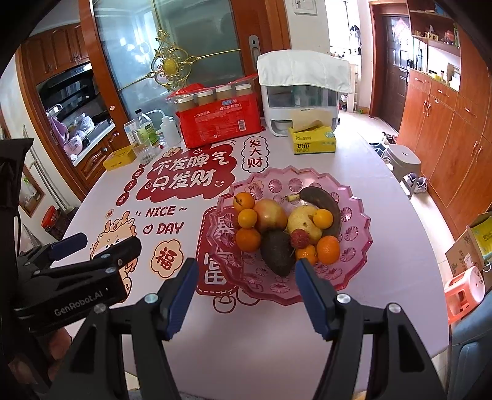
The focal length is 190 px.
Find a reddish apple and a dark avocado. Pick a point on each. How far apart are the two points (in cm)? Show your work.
Reddish apple: at (271, 214), depth: about 31.4 cm
Dark avocado: at (276, 252), depth: about 28.1 cm
Gap in the image plane: about 5.9 cm
Depth gap = 31.4 - 28.1 = 3.3 cm
Straight-line distance = sqrt(gap in the image plane^2 + depth gap^2) = sqrt(5.9^2 + 3.3^2) = 6.8 cm
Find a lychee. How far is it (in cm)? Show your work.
Location: (299, 238)
Edge pixels: (297, 228), (302, 248)
Size in the image = sqrt((302 - 297)^2 + (248 - 228)^2) = 21 px
Real size: about 3.2 cm
Depth = focal length * real size / size in the image = 190 * 3.2 / 21 = 29.0 cm
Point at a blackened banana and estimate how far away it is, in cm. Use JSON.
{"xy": [325, 202], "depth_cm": 32.1}
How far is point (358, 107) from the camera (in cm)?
242.5
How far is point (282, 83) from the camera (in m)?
0.438
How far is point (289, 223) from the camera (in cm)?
31.6
